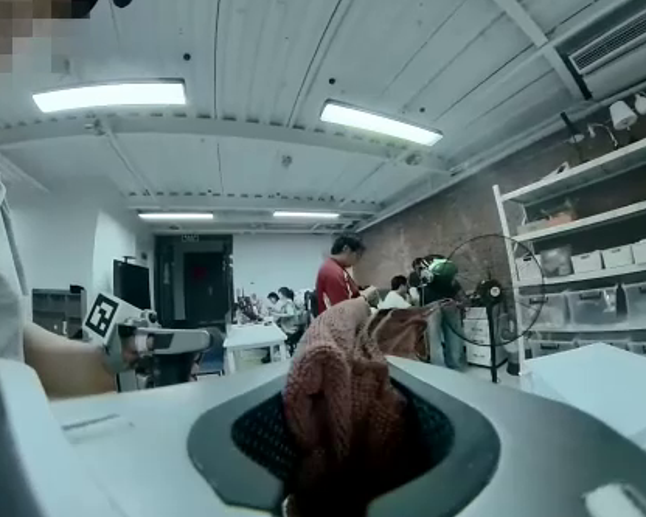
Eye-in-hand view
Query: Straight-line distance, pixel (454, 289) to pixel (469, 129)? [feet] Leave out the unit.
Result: 6.4
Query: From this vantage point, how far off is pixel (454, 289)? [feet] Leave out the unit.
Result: 7.3
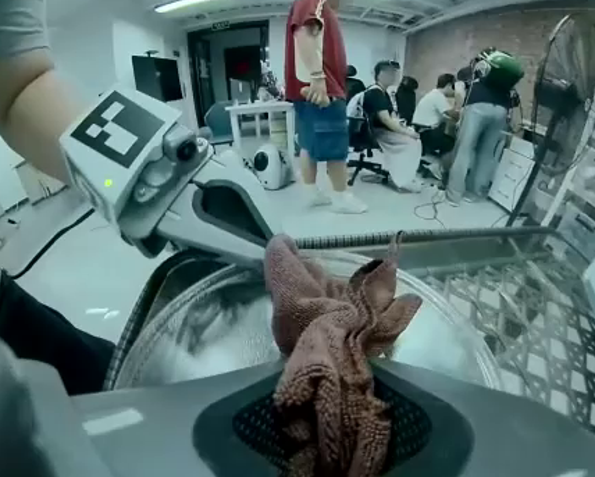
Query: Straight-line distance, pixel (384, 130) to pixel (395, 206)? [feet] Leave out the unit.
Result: 2.3
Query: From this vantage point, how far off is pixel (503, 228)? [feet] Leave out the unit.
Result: 0.7
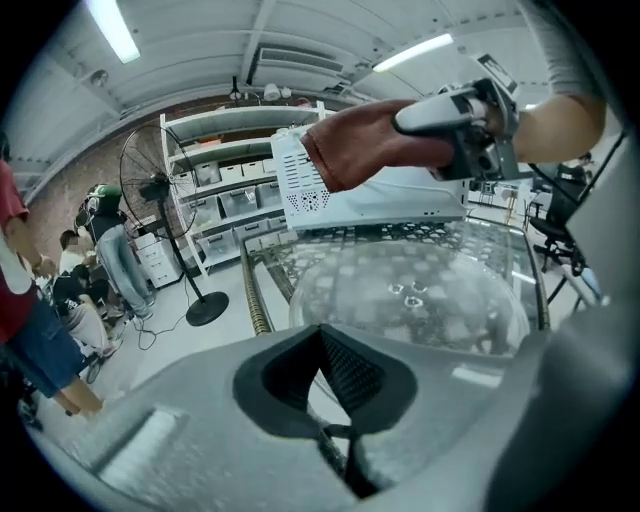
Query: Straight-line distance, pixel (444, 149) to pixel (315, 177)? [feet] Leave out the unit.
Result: 0.9
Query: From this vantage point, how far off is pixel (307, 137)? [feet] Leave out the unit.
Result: 0.4
